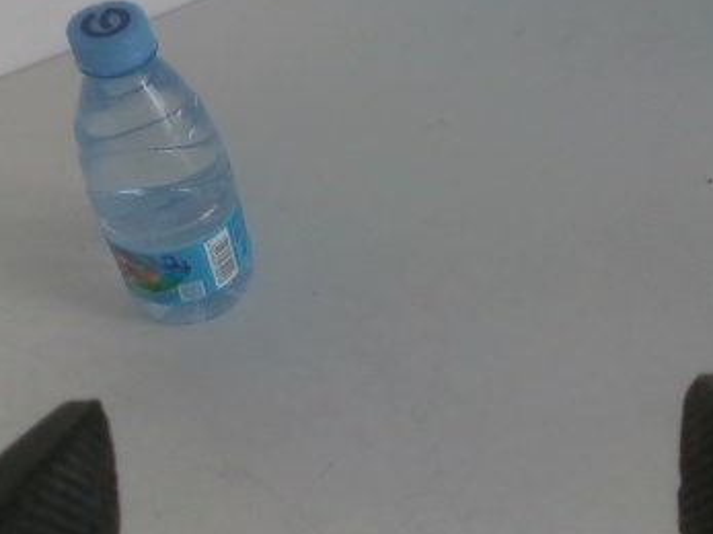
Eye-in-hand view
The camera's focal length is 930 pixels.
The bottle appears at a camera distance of 16 inches.
